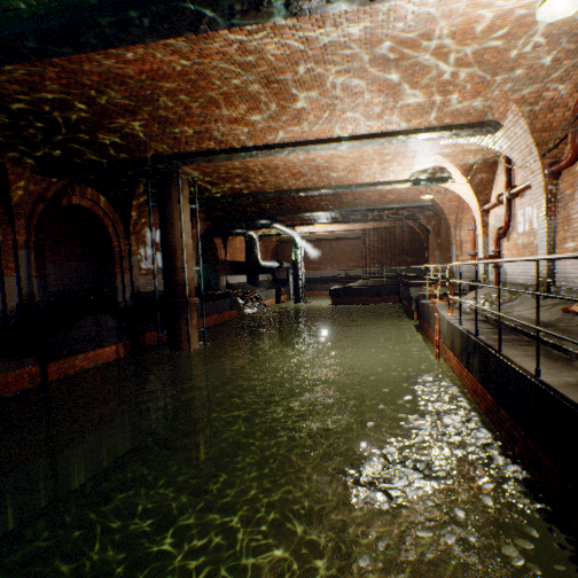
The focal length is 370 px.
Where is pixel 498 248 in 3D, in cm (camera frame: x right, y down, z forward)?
(669, -130, 1136)

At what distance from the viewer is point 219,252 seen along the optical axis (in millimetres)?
25071

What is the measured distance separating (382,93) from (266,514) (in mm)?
10530

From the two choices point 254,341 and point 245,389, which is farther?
point 254,341

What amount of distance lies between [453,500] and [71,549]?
884cm

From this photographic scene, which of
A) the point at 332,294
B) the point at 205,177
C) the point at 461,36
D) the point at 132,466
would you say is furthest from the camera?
the point at 332,294

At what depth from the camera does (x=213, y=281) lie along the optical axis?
994 inches

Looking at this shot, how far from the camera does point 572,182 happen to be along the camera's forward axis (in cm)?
709

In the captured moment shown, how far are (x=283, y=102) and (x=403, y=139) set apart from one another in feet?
9.79

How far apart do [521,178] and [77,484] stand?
14.6m

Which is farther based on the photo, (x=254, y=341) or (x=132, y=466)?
(x=254, y=341)

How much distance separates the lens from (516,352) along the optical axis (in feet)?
16.3

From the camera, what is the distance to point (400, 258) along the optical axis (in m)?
27.6

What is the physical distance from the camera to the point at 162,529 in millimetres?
9522

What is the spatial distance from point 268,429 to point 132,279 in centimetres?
857

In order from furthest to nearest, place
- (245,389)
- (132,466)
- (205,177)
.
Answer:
(245,389)
(205,177)
(132,466)

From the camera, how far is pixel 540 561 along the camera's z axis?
12.5ft

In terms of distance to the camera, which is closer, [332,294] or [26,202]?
[26,202]

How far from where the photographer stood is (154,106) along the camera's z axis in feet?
25.5

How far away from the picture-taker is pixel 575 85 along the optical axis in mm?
6606

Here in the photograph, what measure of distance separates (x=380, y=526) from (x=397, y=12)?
10245 millimetres

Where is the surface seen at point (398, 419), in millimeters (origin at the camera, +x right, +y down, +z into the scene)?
(4419, 5236, 14377)

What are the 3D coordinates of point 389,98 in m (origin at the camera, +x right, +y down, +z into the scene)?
(2.04, -3.84, 7.38)
